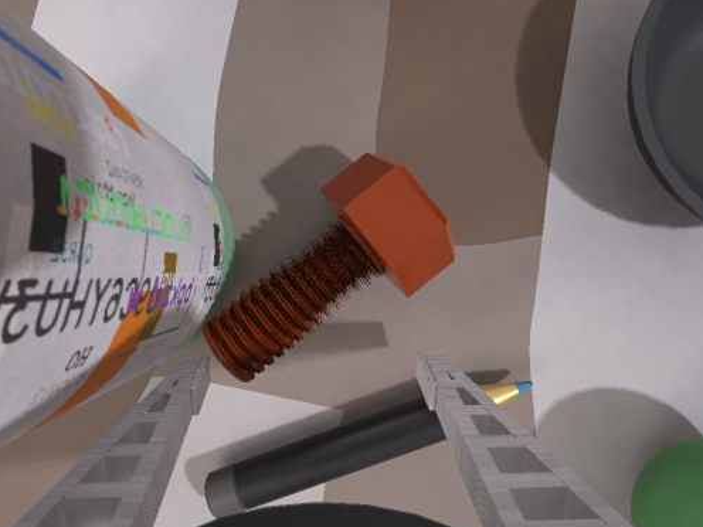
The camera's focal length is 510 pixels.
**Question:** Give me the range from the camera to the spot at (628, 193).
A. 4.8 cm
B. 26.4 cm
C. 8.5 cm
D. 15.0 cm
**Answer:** D

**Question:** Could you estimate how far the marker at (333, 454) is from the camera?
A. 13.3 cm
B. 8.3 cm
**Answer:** A

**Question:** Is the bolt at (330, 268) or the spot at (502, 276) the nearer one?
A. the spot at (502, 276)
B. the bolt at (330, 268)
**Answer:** B

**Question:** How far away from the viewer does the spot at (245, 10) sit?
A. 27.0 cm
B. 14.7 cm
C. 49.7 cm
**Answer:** B

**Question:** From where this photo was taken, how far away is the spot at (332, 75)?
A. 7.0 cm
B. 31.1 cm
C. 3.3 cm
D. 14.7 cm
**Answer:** D

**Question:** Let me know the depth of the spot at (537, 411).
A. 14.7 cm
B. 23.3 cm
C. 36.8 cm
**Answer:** A

